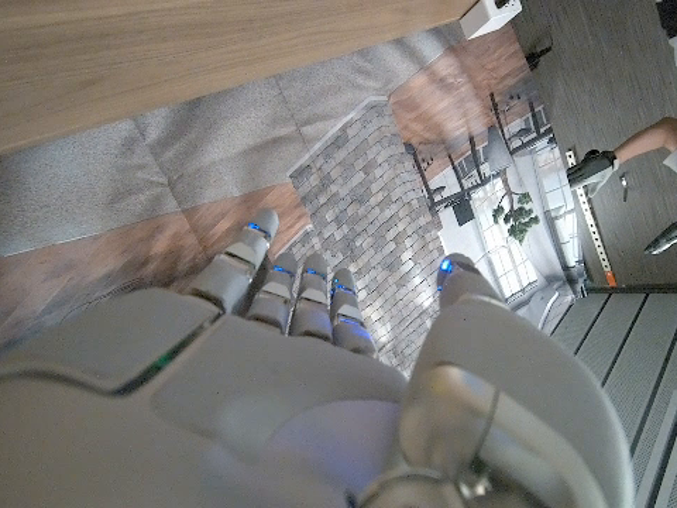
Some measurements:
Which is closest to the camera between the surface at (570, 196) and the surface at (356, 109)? The surface at (356, 109)
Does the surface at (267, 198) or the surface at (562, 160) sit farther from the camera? The surface at (562, 160)
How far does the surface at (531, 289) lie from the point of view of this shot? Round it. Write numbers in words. Eighty-five centimetres
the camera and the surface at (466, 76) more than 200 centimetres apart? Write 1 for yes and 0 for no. 0
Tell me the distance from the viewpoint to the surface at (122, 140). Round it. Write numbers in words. Forty-five centimetres
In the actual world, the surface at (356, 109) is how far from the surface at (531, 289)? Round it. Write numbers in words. Sixty-seven centimetres
